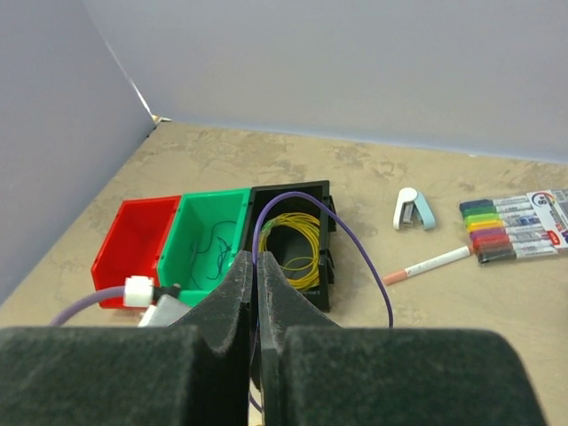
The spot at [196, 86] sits 31.8 inches from the camera.
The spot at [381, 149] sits 27.0 inches from the camera.
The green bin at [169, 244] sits 22.0 inches from the camera.
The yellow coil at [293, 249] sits 23.4 inches from the camera.
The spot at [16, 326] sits 25.4 inches from the camera.
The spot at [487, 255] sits 19.7 inches from the camera.
